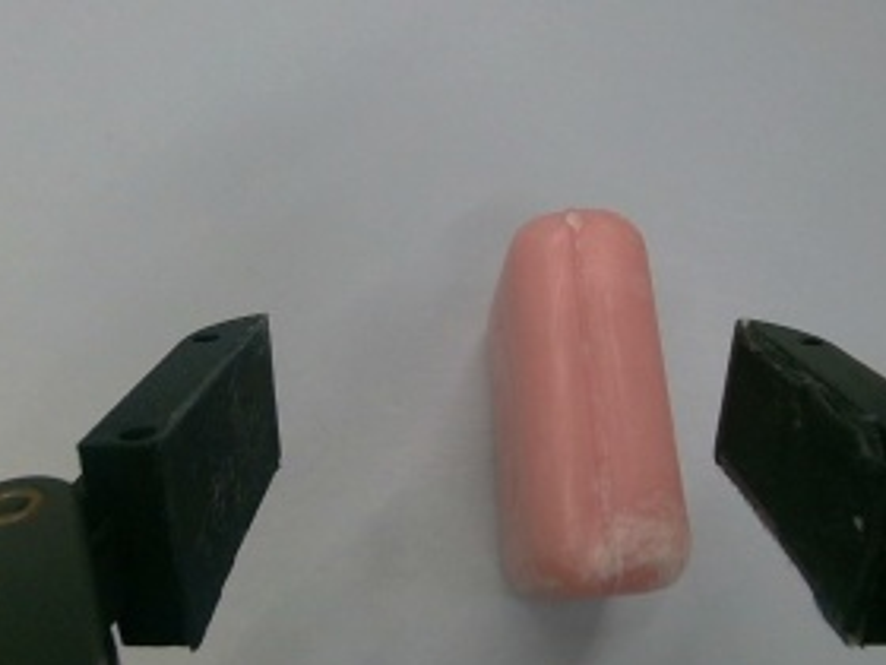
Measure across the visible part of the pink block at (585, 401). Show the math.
Real size: about 7.7 cm
Endpoints: (575, 209), (597, 595)
Size in pixels = sqrt((597 - 575)^2 + (595 - 209)^2) = 387 px
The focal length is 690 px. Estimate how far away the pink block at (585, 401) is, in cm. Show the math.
Depth = focal length * real size / size in pixels = 690 * 7.7 / 387 = 13.7 cm
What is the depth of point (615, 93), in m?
0.221
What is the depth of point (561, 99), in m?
0.219
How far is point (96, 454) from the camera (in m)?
0.072
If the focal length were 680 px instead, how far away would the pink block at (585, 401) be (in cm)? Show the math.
Depth = focal length * real size / size in pixels = 680 * 7.7 / 387 = 13.5 cm
